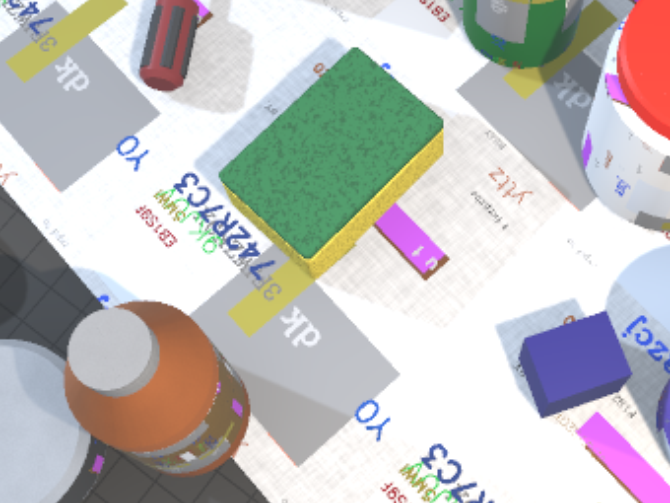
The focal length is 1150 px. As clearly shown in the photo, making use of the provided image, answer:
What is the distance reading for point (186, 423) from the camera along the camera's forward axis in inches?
17.68

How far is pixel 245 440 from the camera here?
0.54 meters

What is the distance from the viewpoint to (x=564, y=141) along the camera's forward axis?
1.877 feet

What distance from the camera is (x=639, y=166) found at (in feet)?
1.61
